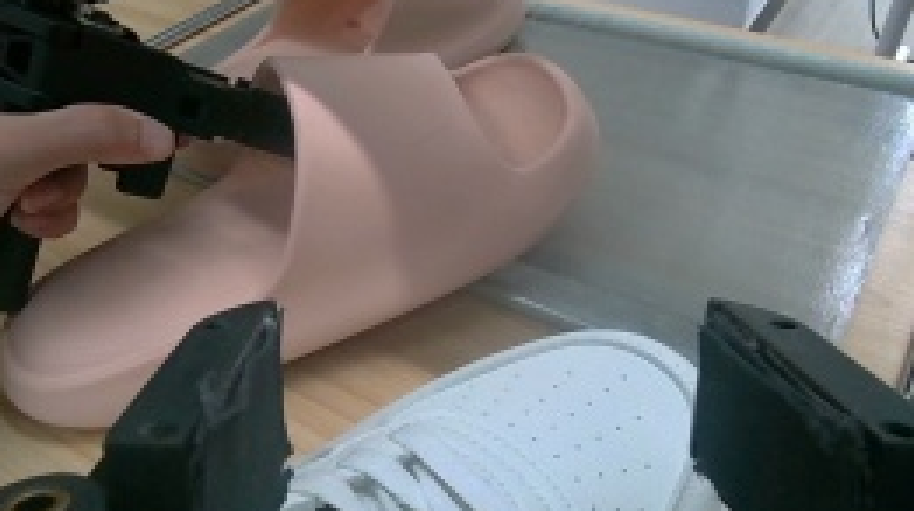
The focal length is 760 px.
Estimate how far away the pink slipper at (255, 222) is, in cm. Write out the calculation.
True size ≈ 24.4 cm
Edge pixels: (9, 329), (571, 85)
Size in the image = √((571 − 9)² + (329 − 85)²) = 613 px
Distance = focal length × true size ÷ size in the image = 760 × 24.4 ÷ 613 = 30.3 cm
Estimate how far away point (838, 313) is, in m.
0.30
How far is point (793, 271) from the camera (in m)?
0.32
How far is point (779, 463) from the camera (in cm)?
8.2
